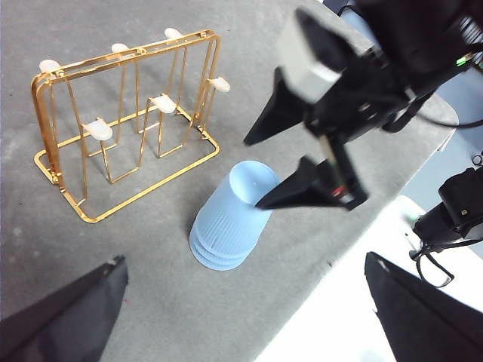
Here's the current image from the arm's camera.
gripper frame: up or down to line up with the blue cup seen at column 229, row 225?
down
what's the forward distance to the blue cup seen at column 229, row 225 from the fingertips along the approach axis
about 22.9 centimetres
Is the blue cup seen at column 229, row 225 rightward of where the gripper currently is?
no
